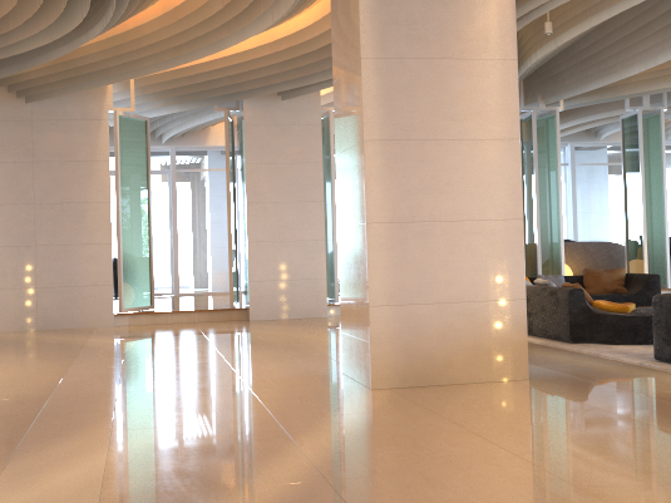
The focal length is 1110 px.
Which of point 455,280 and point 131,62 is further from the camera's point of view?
point 131,62

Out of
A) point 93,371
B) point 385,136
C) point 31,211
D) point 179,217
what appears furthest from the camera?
point 179,217

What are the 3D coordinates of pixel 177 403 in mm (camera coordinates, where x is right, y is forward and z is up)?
(-1124, 8093, -1084)

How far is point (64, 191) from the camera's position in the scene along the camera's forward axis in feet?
57.9

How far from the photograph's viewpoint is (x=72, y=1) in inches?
471

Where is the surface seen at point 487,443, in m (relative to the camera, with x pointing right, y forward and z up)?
(0.81, 5.88, -1.02)

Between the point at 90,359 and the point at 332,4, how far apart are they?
15.9ft

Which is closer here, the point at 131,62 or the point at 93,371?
the point at 93,371

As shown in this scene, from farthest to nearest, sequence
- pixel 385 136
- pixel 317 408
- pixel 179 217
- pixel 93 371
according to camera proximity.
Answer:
pixel 179 217 → pixel 93 371 → pixel 385 136 → pixel 317 408

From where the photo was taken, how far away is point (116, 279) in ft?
62.6

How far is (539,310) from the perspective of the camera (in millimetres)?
12143

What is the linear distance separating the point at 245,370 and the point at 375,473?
5043 millimetres

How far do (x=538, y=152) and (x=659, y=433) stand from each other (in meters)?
14.3

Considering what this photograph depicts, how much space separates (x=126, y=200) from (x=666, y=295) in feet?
35.5

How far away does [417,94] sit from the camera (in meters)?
8.45

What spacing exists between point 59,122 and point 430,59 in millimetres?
10454

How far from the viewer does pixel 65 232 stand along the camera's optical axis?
57.9 feet

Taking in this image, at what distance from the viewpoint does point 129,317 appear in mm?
17822

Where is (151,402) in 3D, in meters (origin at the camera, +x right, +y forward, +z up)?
(-1.33, 8.23, -1.09)

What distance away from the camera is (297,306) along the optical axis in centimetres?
1795

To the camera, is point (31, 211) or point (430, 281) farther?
point (31, 211)

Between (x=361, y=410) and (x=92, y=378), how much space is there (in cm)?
361

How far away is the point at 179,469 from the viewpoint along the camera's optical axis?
5.55 metres
